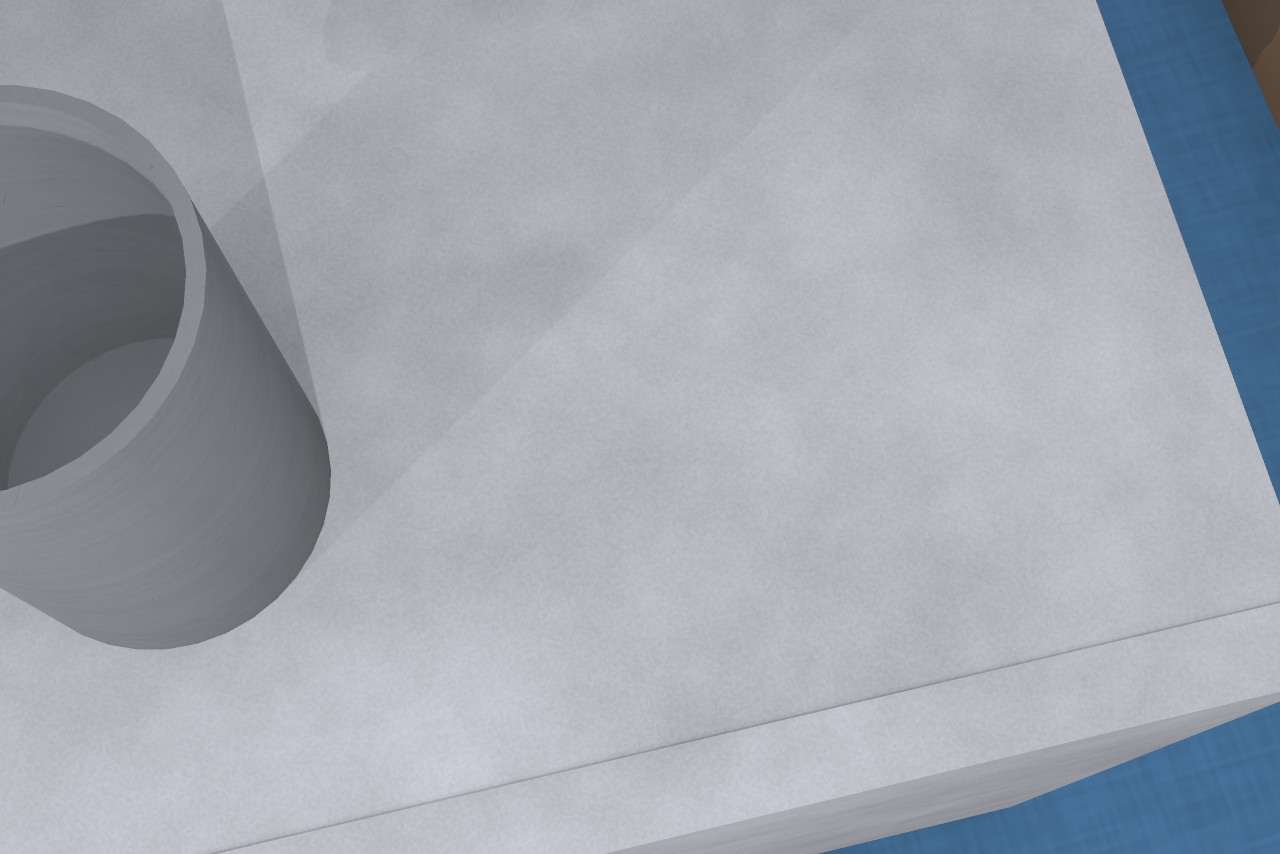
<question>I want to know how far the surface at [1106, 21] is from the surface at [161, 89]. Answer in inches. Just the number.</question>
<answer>19.4</answer>
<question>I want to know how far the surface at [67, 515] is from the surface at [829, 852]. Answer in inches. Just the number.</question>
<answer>17.3</answer>
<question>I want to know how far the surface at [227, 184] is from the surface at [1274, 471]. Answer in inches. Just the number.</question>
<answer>18.6</answer>
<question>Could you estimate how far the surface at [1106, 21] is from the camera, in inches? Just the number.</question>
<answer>29.0</answer>
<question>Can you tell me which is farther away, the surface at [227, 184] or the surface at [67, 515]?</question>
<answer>surface at [227, 184]</answer>
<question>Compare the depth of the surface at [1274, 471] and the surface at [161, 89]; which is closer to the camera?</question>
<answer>surface at [161, 89]</answer>
